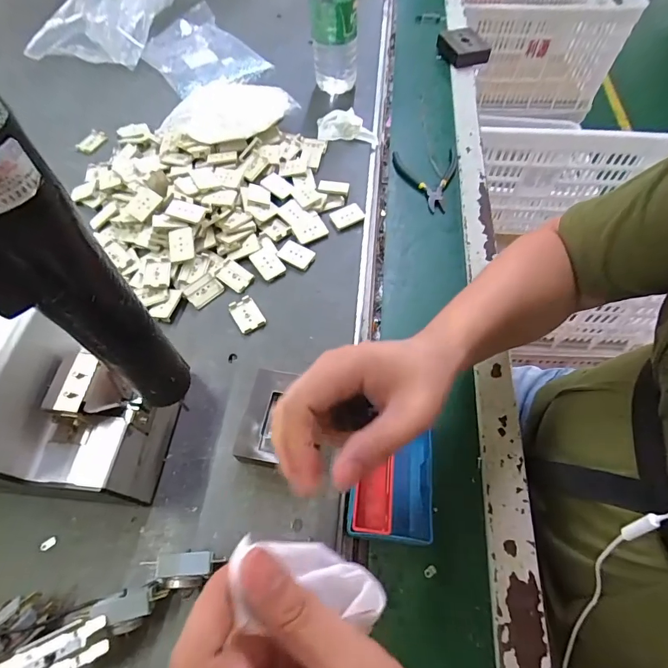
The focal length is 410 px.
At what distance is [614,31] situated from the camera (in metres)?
1.283

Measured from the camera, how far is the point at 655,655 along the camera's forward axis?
327mm

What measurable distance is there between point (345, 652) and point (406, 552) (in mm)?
215

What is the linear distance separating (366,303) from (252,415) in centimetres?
19.6

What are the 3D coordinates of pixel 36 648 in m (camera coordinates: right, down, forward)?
(-0.191, 0.202, 0.262)

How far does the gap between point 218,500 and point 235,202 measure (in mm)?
332

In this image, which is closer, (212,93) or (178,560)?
(178,560)

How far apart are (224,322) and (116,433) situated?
0.538 ft

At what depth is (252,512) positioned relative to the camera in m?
0.339

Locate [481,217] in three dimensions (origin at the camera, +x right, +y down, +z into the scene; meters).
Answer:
(0.195, -0.154, 0.544)

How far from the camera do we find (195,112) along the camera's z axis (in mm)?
515

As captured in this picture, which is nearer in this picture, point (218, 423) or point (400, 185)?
point (218, 423)

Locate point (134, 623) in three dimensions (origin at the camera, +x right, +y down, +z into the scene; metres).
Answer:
(-0.138, 0.200, 0.283)

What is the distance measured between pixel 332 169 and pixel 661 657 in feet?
1.896

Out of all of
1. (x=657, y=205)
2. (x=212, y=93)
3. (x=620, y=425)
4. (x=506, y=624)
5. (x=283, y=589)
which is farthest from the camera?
(x=212, y=93)

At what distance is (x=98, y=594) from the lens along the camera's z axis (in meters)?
0.308

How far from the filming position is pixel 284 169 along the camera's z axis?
0.525m

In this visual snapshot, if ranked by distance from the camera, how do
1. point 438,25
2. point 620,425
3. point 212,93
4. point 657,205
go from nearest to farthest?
point 657,205 → point 620,425 → point 212,93 → point 438,25

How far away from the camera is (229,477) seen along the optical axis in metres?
0.352

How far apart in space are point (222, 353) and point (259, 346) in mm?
38

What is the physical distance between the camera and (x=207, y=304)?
17.25 inches

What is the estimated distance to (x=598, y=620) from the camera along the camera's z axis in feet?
1.145

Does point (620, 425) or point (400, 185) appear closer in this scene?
point (620, 425)
